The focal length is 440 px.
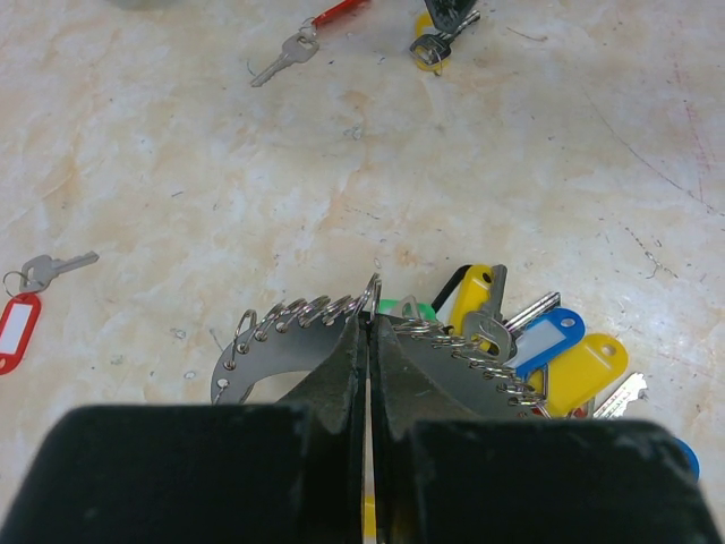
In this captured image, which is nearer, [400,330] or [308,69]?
[400,330]

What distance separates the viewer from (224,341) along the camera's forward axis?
0.775ft

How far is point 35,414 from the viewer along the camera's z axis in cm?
24.2

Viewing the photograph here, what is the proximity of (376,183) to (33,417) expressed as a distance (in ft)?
0.756

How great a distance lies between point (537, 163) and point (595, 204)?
1.46 inches

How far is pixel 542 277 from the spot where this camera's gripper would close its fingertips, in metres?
0.109

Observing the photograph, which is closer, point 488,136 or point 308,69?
point 488,136

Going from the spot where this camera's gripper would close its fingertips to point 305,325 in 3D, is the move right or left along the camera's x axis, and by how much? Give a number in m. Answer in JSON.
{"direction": "left", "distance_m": 0.022}

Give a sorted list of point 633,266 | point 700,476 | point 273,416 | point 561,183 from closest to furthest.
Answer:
point 273,416 < point 700,476 < point 633,266 < point 561,183

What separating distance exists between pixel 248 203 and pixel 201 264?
4.6cm

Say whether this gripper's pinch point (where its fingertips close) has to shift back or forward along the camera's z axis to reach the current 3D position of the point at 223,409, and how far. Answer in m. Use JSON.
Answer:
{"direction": "back", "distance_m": 0.114}

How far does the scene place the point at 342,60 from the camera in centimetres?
29.1

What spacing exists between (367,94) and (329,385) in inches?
9.03

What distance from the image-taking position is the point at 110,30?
0.350 metres

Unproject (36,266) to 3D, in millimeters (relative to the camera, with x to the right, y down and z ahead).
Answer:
(-210, -4, 277)

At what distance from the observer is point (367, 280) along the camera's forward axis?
23.3 cm

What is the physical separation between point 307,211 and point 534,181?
126 millimetres

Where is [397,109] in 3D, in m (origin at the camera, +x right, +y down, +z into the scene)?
(0.017, -0.099, 0.269)

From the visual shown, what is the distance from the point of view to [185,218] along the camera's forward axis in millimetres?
270

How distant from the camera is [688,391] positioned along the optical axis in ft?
0.615

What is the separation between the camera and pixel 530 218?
0.228m

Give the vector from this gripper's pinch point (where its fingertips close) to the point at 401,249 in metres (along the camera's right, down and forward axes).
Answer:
(0.017, -0.031, 0.086)

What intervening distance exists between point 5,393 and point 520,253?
29.6 cm

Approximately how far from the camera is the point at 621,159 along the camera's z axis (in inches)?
9.07

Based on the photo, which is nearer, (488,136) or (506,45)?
(488,136)

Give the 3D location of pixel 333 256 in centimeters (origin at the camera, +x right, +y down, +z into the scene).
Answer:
(-1.9, -0.9, 24.2)

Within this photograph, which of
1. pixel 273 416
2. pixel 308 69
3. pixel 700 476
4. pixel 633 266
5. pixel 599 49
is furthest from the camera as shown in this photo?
pixel 308 69
